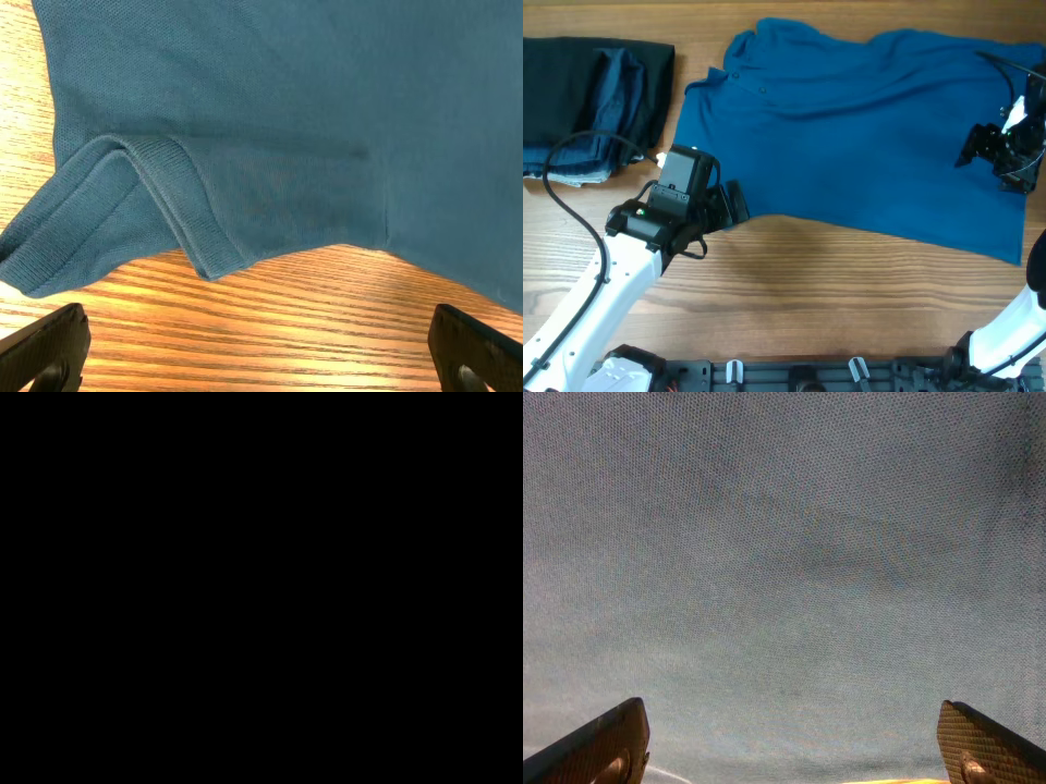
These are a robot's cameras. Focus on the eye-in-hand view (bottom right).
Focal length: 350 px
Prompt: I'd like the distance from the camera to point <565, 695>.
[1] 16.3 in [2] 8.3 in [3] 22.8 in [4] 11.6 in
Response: 2

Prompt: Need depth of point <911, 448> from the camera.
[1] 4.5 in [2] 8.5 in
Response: 1

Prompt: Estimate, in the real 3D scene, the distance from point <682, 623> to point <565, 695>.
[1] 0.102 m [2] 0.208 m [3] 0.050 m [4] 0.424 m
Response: 1

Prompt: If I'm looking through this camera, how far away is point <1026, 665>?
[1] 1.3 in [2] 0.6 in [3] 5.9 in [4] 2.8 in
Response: 3

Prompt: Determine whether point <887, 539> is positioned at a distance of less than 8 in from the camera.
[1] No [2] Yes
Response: 2

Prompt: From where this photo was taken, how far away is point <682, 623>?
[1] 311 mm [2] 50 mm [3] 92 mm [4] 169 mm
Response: 4

